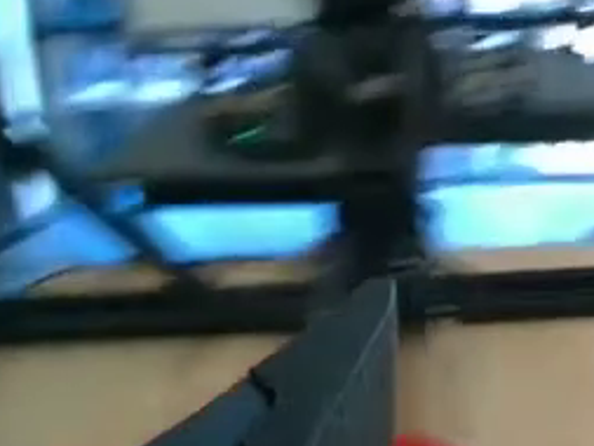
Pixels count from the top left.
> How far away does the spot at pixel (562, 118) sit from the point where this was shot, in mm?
About 997 millimetres from the camera.
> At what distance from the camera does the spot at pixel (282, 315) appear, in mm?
That's 739 millimetres.
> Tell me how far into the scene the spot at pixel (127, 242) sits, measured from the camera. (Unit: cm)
It's 74.6 centimetres away.
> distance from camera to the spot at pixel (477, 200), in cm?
The depth is 319.3 centimetres.
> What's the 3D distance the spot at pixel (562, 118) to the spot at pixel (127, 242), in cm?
I get 59.2 centimetres.
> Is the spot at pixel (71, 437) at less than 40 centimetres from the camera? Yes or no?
No.
